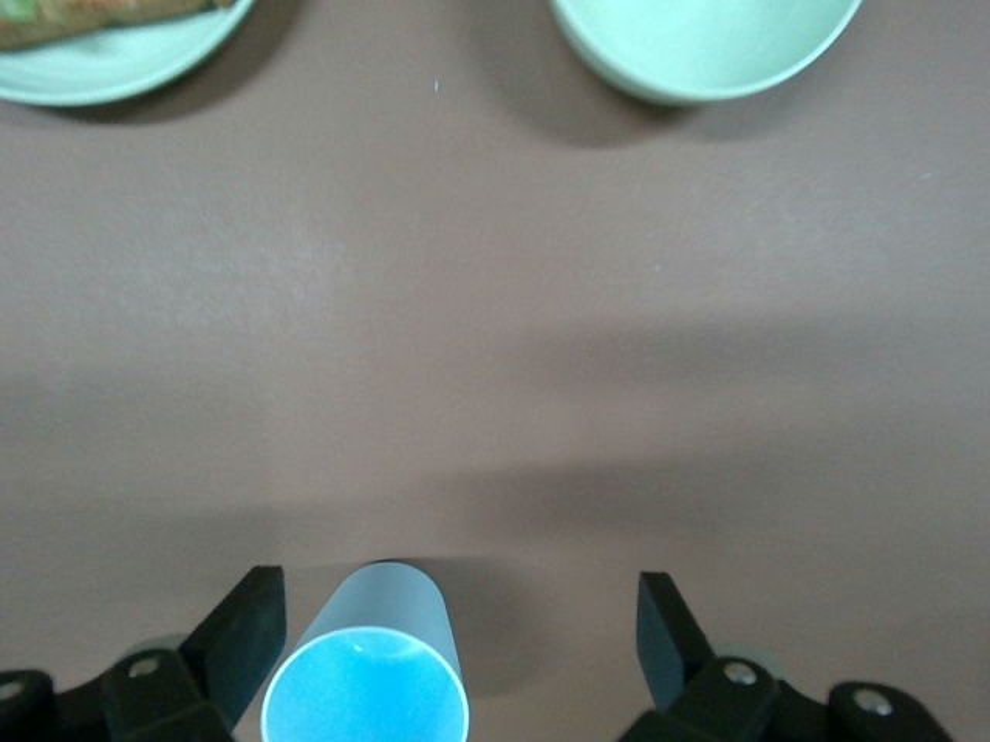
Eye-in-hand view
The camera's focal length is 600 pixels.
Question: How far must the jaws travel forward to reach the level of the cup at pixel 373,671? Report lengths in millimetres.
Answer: Approximately 121 millimetres

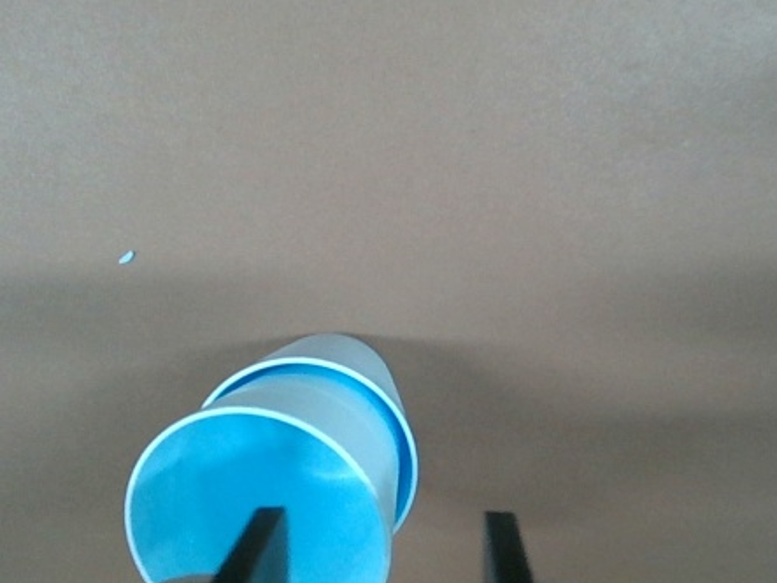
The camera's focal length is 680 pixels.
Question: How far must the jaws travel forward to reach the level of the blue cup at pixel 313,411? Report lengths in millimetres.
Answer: Approximately 23 millimetres

